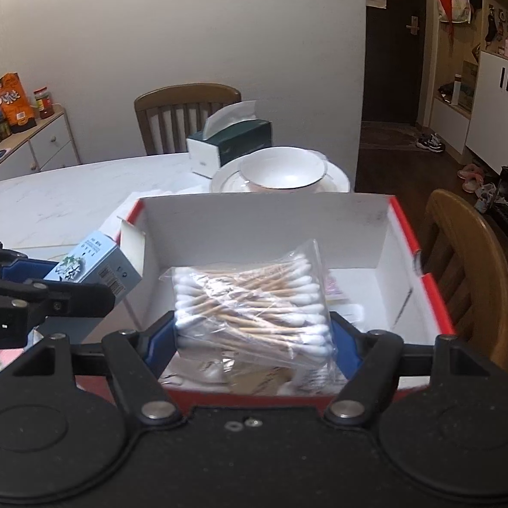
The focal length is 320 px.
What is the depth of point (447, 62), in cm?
214.6
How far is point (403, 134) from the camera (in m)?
2.552
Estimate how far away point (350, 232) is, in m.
0.347
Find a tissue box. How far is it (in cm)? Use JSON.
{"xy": [245, 137], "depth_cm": 56.0}
